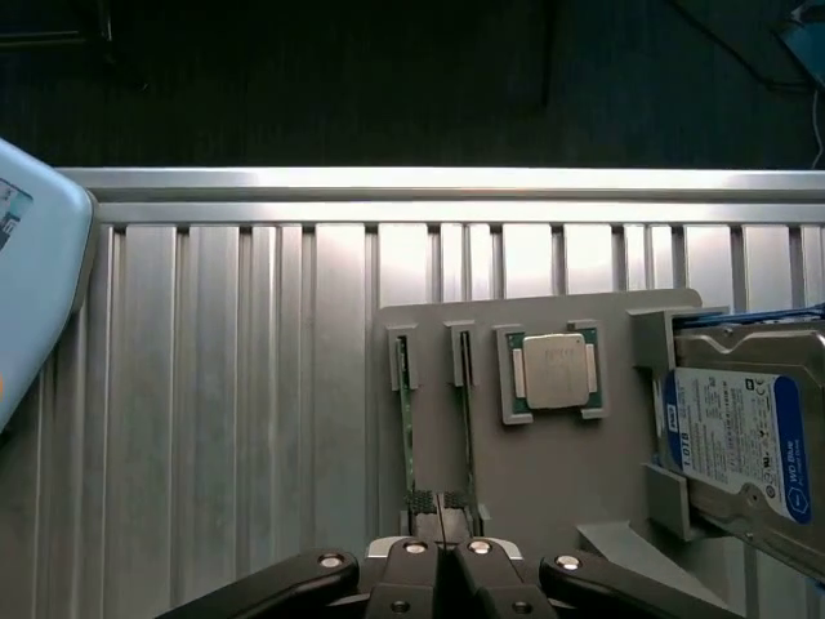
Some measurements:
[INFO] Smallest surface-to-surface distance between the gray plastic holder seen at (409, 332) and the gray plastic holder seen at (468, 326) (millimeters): 16 millimeters
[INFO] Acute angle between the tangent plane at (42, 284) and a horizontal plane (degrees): 3°
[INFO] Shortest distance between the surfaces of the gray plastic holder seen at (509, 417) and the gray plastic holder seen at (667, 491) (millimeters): 74 millimeters
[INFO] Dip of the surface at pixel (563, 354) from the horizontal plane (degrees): 2°
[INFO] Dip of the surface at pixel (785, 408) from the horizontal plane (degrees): 90°
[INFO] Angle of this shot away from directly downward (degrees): 6°
